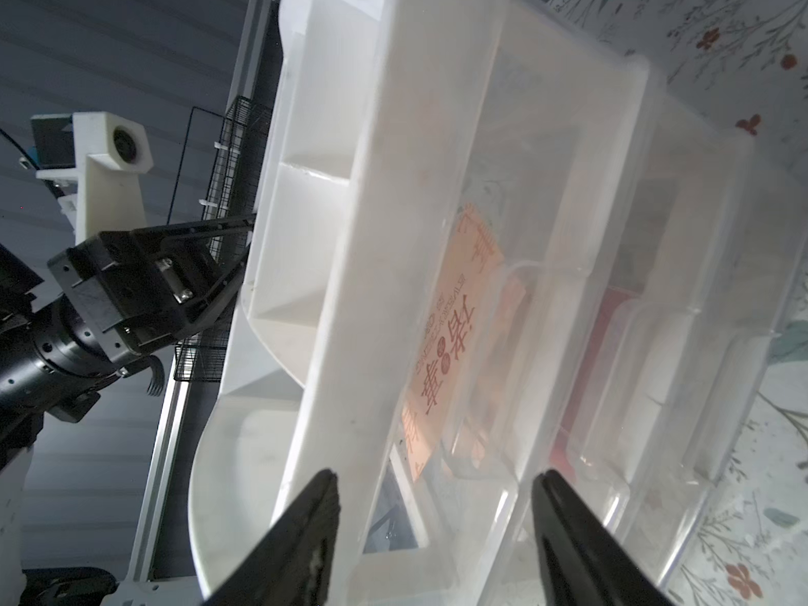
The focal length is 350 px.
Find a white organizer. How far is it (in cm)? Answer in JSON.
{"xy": [457, 118], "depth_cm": 9.6}
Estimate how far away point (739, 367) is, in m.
0.19
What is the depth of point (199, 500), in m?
0.16
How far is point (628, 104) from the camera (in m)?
0.11
